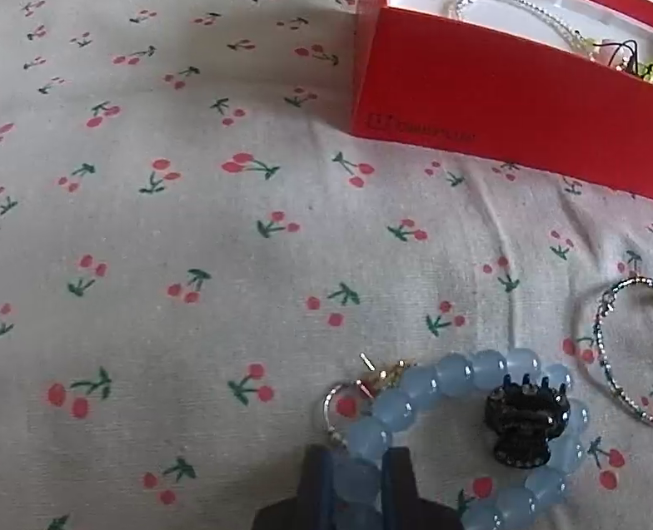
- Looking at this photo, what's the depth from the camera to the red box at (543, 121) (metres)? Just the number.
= 0.169
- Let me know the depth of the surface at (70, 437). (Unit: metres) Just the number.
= 0.117
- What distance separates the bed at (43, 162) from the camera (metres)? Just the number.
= 0.163
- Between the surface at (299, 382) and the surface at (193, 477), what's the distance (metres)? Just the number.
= 0.038
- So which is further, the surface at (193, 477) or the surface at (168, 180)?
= surface at (168, 180)
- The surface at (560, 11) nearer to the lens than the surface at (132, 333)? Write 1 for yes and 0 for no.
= 0
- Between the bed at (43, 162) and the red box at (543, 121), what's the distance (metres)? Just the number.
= 0.179
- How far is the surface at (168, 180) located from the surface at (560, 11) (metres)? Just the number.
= 0.185
